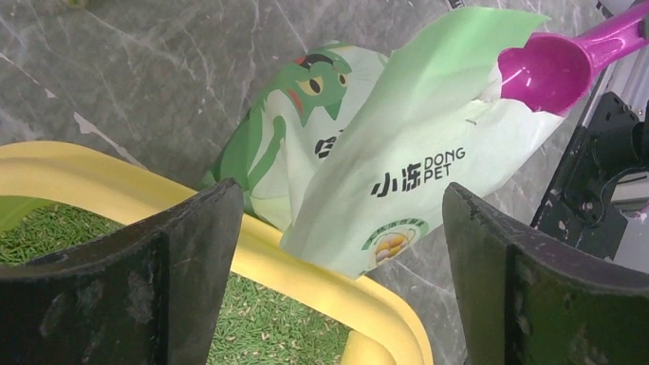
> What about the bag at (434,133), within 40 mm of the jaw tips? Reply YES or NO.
NO.
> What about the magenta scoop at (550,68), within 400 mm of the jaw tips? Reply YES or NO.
YES.
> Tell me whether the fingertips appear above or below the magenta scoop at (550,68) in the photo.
Below.
